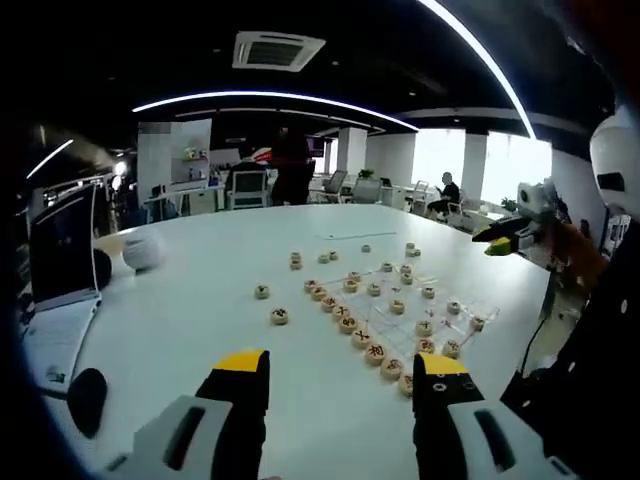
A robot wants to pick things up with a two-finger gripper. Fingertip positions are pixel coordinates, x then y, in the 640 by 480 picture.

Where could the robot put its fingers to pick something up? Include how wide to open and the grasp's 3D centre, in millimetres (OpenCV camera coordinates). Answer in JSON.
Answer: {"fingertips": [[263, 319], [295, 316]], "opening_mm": 46, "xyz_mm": [-81, 87, 289]}

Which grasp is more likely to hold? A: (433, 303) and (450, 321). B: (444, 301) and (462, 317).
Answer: B

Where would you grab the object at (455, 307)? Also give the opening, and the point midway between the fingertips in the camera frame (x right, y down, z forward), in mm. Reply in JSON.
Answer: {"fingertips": [[445, 299], [461, 319]], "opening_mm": 62, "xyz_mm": [209, 91, 326]}

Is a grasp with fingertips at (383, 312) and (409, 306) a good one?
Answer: Yes

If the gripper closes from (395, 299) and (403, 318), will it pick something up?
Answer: Yes

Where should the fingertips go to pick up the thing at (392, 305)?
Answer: [[392, 298], [399, 318]]

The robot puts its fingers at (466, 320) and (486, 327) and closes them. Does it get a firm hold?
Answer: Yes

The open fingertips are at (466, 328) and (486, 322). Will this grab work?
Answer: Yes

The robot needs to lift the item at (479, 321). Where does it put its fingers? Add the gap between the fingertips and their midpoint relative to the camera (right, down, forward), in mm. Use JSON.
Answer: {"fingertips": [[467, 319], [486, 329]], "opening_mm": 41, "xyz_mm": [237, 111, 284]}

